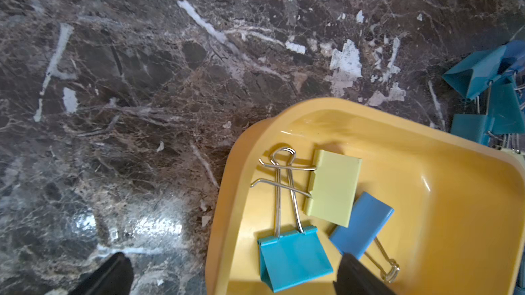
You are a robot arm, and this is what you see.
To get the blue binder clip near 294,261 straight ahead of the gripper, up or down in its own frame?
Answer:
It's down.
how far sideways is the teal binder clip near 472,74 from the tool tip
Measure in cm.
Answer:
Estimate: 22.1 cm to the right.
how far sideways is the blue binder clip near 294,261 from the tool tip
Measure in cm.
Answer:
Estimate: 4.5 cm to the right.
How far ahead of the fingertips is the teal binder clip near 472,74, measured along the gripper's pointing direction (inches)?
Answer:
The teal binder clip near 472,74 is 5.8 in ahead.
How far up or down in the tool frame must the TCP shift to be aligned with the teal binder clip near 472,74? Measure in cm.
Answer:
You'd move 4.2 cm up.
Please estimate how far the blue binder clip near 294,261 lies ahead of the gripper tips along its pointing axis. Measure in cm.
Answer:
4.8 cm along the approach axis.
